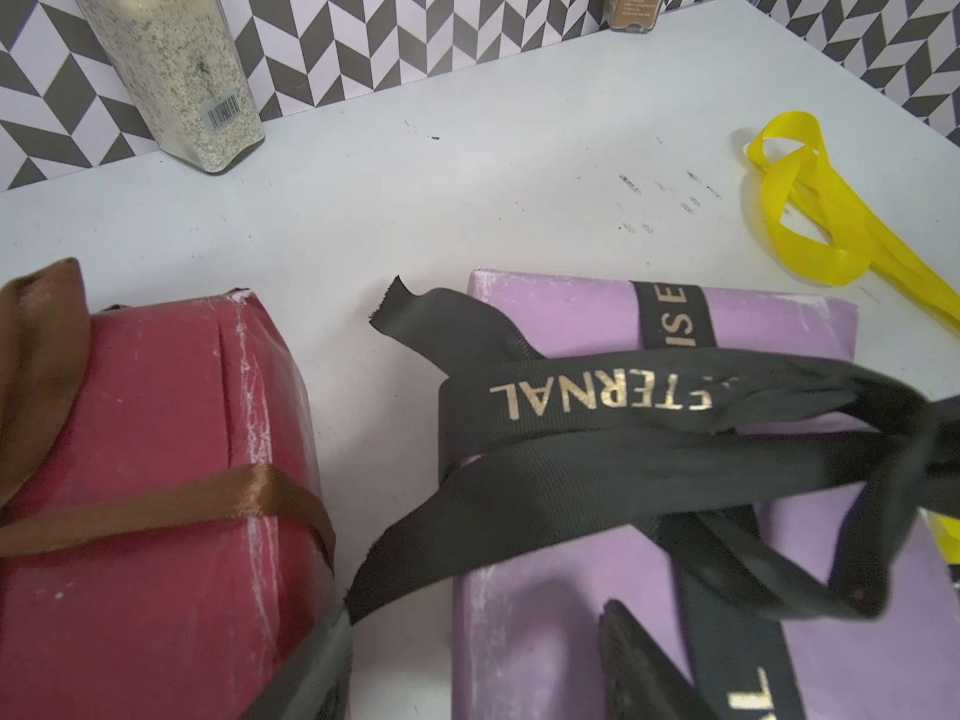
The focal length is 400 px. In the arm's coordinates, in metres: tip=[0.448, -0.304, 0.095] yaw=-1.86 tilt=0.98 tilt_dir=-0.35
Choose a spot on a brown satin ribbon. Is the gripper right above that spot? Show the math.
Brown satin ribbon: at (9, 366)
Where the gripper would land: (446, 607)
Error right in the picture ≈ -0.109 m
Error up in the picture ≈ 0.049 m
Picture right, in the arm's axes = (cos(yaw), sin(yaw)) = (cos(-1.86), sin(-1.86)) = (-0.285, -0.958)
Picture up, in the arm's axes = (-sin(yaw), cos(yaw)) = (0.958, -0.285)
Move = error right × picture right + error up × picture up = -0.109 × (-0.285, -0.958) + 0.049 × (0.958, -0.285) = (0.078, 0.090) m
New position = tip + move = (0.448, -0.304) + (0.078, 0.090) = (0.526, -0.214) m
Distance to move = √(0.078² + 0.090²) = 0.119 m
Lined up (within 0.02 m)? 0.119 ≥ 0.02, so no
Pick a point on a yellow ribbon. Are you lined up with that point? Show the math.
Yellow ribbon: at (801, 178)
Where the gripper would land: (446, 607)
Error right in the picture ≈ 0.269 m
Error up in the picture ≈ 0.265 m
Picture right, in the arm's axes = (cos(yaw), sin(yaw)) = (cos(-1.86), sin(-1.86)) = (-0.285, -0.958)
Picture up, in the arm's axes = (-sin(yaw), cos(yaw)) = (0.958, -0.285)
Move = error right × picture right + error up × picture up = 0.269 × (-0.285, -0.958) + 0.265 × (0.958, -0.285) = (0.177, -0.333) m
New position = tip + move = (0.448, -0.304) + (0.177, -0.333) = (0.625, -0.637) m
Distance to move = √(0.177² + (-0.333)²) = 0.377 m
Lined up (within 0.02 m)? 0.377 ≥ 0.02, so no
